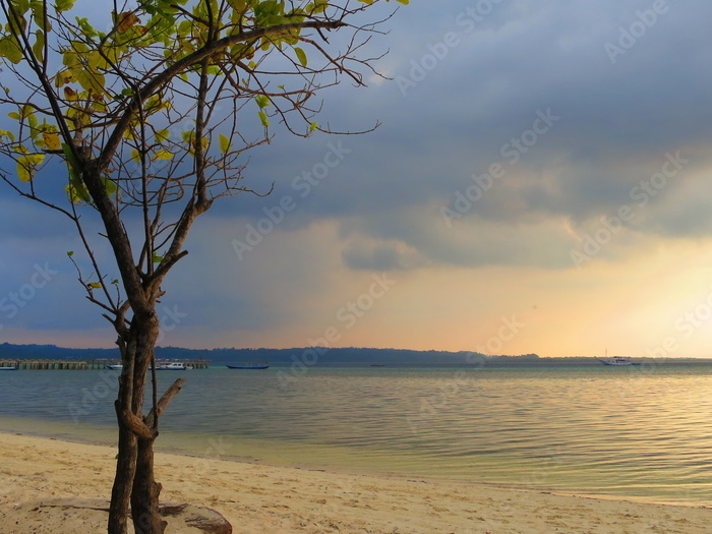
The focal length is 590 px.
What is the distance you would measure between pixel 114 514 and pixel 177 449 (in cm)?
1456

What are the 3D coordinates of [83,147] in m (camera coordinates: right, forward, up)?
(-1.09, 2.41, 0.48)

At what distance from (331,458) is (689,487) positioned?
7.73 metres

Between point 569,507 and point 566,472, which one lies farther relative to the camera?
point 566,472

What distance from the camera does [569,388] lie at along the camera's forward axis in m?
46.5

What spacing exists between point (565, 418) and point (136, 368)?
22594 millimetres

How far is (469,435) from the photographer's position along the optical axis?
17.8m

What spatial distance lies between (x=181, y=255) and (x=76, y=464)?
10598 mm

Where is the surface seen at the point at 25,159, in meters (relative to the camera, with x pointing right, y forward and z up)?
(-1.47, 2.70, 0.49)

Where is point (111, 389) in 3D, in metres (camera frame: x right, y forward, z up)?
(-19.74, 49.36, -9.82)

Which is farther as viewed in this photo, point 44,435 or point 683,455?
point 44,435

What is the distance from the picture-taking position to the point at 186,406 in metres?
30.7

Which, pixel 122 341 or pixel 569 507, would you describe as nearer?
pixel 122 341

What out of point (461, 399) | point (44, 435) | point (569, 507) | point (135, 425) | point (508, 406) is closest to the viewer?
point (135, 425)

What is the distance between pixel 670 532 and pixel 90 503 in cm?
655

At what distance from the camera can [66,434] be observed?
61.9ft

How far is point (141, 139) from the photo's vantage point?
2.49 m

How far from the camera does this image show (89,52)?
2.35 meters

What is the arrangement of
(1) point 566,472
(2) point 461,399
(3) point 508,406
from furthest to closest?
(2) point 461,399 → (3) point 508,406 → (1) point 566,472

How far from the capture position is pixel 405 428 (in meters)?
20.0

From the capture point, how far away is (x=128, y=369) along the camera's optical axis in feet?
7.57

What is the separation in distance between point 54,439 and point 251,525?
41.7ft

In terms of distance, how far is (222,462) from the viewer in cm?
1316
